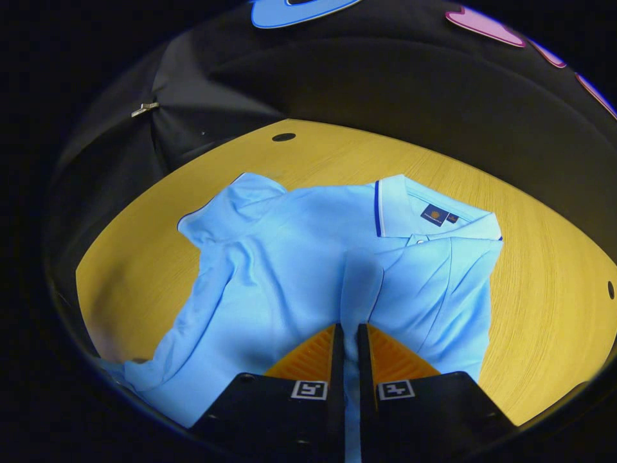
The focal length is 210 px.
Query: Distance of the spot at (298, 153) relative to the light blue polo shirt at (284, 257) (mm)? Number only.
Result: 233
Query: which one closer to camera, the spot at (433, 320) or the light blue polo shirt at (284, 257)?
Result: spot at (433, 320)
Query: Looking at this photo, what's the depth of the spot at (349, 119) (mm)? Number only.
Result: 391
Query: What's the as-the-crow-flies distance from the spot at (524, 240) to the spot at (433, 320) (mm)? Number only.
Result: 194
Query: Order the spot at (235, 134) and the spot at (298, 153) by distance to the camera: which is closest?
Result: spot at (298, 153)
